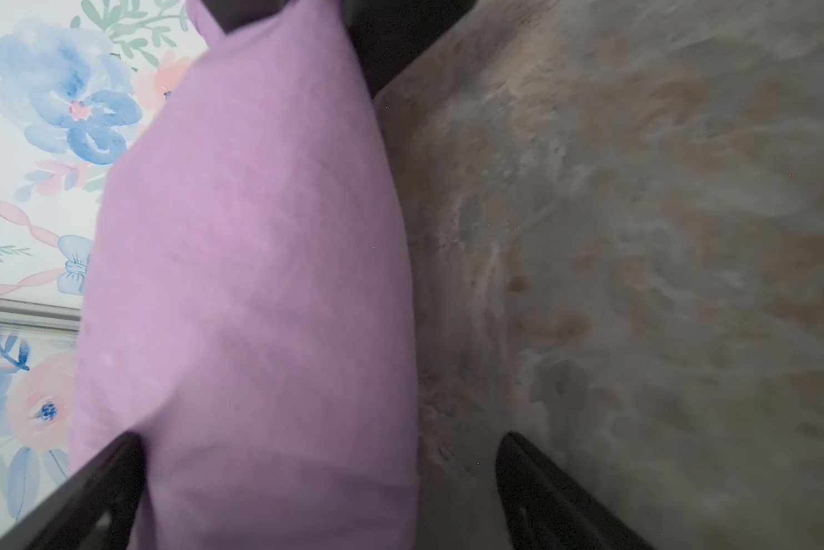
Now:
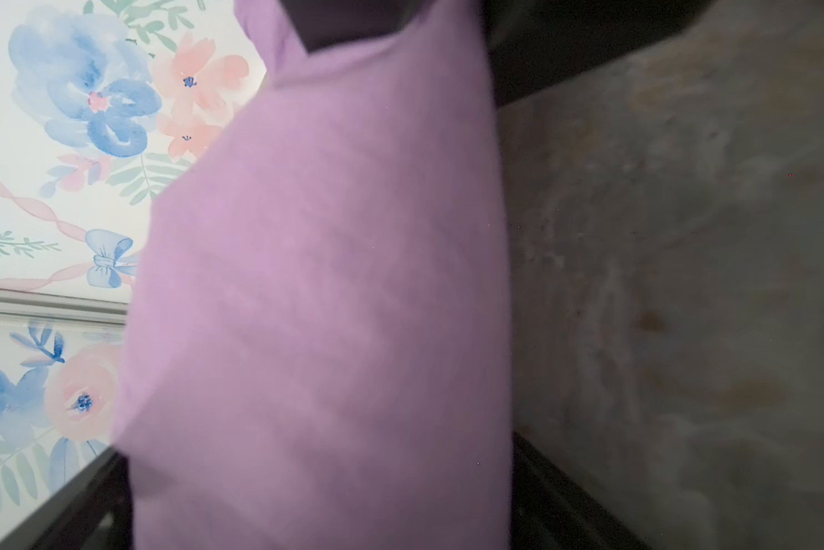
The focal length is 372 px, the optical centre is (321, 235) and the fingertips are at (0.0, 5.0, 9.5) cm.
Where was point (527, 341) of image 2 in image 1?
[439, 309]
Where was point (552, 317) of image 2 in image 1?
[456, 288]
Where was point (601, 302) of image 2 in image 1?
[487, 274]
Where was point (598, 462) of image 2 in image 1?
[481, 393]
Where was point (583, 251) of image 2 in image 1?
[477, 237]
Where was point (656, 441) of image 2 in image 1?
[517, 371]
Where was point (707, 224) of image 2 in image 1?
[551, 212]
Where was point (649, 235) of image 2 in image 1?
[517, 222]
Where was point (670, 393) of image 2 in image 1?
[526, 335]
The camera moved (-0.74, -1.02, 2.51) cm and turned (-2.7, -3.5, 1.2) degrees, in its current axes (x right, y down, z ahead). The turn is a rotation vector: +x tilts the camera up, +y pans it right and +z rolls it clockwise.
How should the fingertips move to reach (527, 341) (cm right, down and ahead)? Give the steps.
Match in image 1: (439, 309)
Lens distortion: small
Without the rotation = (439, 309) rotated by (2.7, 3.5, -1.2) degrees = (465, 290)
Disparity in x = 465 - 527 = -62 px
Pixels from centre = 465 - 321 = 144 px
Depth = (focal length * move right - pixels from centre * move ahead) / disparity = (372 * (-0.74) - 144 * 2.51) / (-62) = (-275.28 - 361.44) / (-62) = -636.72 / (-62) = 10.3 cm
Right of the camera: about 5.7 cm
Down from the camera: about 2.7 cm
Offset = (right, down, depth) - fingertips = (5.7, 2.7, 10.3) - (0.0, 5.0, 9.5) = (5.7, -2.3, 0.8) cm
Is that point where the fingertips would close? no
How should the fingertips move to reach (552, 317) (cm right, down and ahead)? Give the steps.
Match in image 1: (456, 288)
Lens distortion: small
Without the rotation = (456, 288) rotated by (2.7, 3.5, -1.2) degrees = (482, 268)
Disparity in x = 482 - 552 = -70 px
Pixels from centre = 482 - 321 = 161 px
Depth = (focal length * move right - pixels from centre * move ahead) / disparity = (372 * (-0.74) - 161 * 2.51) / (-70) = (-275.28 - 404.11) / (-70) = -679.39 / (-70) = 9.7 cm
Right of the camera = (x - centre x) * depth / focal length = (552 - 321) * 9.7 / 372 = 6.0 cm
Down from the camera = (y - centre y) * depth / focal length = (317 - 235) * 9.7 / 372 = 2.1 cm
Offset = (right, down, depth) - fingertips = (6.0, 2.1, 9.7) - (0.0, 5.0, 9.5) = (6.0, -2.9, 0.2) cm
Is that point where the fingertips would close? no
